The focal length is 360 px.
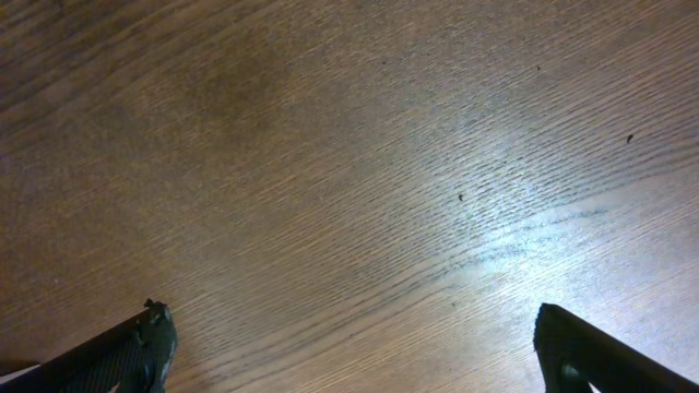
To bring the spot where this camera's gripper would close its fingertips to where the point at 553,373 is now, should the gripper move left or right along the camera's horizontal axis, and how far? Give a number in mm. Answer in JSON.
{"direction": "right", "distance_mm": 51}

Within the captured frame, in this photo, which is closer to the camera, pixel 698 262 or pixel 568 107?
pixel 568 107

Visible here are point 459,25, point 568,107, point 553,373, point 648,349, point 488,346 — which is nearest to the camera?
point 553,373

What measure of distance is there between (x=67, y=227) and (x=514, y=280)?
23.5 cm

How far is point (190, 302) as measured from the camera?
0.599ft

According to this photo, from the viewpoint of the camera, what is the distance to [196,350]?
19.4 centimetres

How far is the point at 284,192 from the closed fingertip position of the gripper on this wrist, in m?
0.09

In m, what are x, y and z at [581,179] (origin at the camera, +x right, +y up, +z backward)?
(0.127, 0.008, -0.190)

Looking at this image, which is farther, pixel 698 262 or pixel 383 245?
pixel 698 262

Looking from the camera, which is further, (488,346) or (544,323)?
(488,346)

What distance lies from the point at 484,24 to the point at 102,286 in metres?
0.22

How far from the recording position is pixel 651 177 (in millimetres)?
197

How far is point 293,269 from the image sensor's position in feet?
0.60

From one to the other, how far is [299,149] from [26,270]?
5.48 inches

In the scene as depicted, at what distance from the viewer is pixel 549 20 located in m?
0.16

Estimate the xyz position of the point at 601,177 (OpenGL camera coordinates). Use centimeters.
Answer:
(13.9, 1.0, -19.2)

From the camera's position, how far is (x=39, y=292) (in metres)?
0.17

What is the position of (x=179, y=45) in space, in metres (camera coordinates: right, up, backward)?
(-0.066, 0.059, -0.139)

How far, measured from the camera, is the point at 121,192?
0.514 feet

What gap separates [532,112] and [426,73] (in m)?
0.06

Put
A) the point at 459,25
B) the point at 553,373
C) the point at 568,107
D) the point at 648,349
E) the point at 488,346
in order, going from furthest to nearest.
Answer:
the point at 648,349 > the point at 488,346 > the point at 568,107 > the point at 459,25 > the point at 553,373

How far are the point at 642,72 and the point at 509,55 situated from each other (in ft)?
0.24

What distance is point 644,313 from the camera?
237 mm

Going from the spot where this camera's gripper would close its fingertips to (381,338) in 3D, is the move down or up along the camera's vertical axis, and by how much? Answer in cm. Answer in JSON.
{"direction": "down", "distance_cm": 5.1}

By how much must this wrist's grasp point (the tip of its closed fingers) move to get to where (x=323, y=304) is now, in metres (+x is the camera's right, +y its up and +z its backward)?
(-0.012, -0.025, -0.100)

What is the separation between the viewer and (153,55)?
0.456ft

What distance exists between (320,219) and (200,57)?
0.09m
